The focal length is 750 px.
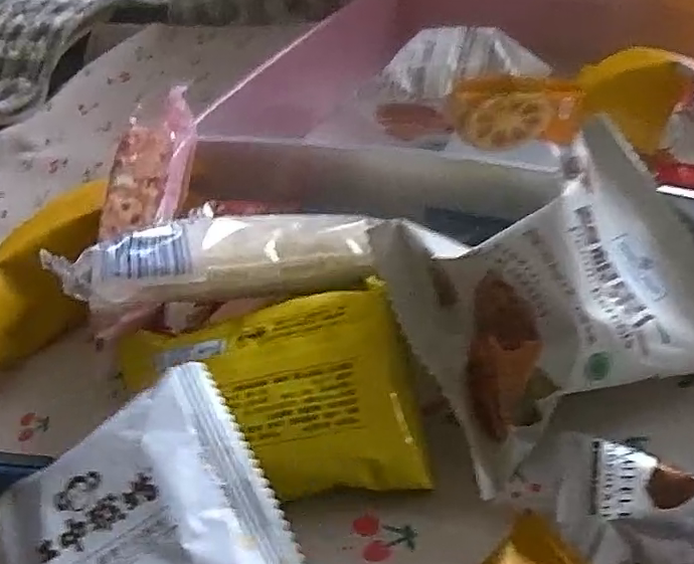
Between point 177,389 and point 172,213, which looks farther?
point 172,213

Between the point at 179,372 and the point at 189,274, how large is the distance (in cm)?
2.9

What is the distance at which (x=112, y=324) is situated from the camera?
23.0 cm

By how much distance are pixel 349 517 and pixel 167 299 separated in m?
0.078

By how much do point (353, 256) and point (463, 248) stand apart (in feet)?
0.133

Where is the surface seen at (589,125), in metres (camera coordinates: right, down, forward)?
(0.066, -0.047, 0.203)

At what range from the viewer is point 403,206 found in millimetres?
252

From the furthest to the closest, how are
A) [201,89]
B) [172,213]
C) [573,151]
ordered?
[201,89]
[172,213]
[573,151]

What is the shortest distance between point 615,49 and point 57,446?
0.321 metres

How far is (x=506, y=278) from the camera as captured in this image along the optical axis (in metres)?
0.179

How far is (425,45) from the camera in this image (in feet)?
1.017

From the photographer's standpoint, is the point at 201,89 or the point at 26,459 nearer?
the point at 26,459

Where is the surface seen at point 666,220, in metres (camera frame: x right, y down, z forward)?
(0.087, -0.020, 0.196)

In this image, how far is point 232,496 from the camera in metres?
0.173

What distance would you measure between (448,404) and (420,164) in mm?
78

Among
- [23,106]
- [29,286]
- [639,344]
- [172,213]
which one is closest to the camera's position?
[639,344]

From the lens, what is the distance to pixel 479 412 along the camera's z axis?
0.618ft

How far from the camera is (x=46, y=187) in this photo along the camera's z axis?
419 mm

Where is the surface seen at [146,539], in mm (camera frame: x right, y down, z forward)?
(-52, 60, 174)

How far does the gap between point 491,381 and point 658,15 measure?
0.256m

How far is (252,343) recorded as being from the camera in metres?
0.205

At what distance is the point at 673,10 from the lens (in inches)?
13.36

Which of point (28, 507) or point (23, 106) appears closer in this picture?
point (28, 507)
